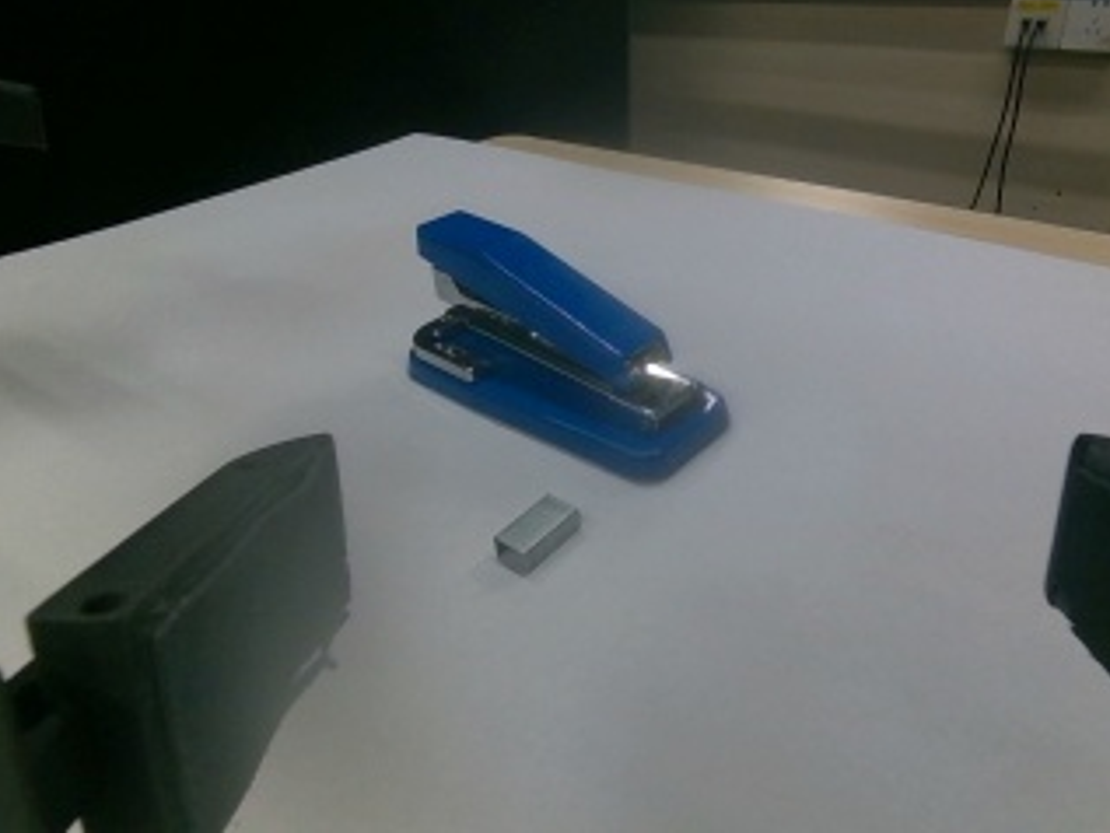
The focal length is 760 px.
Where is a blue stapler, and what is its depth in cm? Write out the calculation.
Location: (540, 351)
Opposite edges: (527, 428), (591, 284)
Span in the image = sqrt((591 - 527)^2 + (428 - 284)^2) = 158 px
Physical span: about 5.6 cm
Distance = focal length * physical span / span in the image = 760 * 5.6 / 158 = 26.9 cm
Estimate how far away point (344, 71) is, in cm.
90.7
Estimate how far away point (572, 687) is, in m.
0.186
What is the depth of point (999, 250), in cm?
38.0
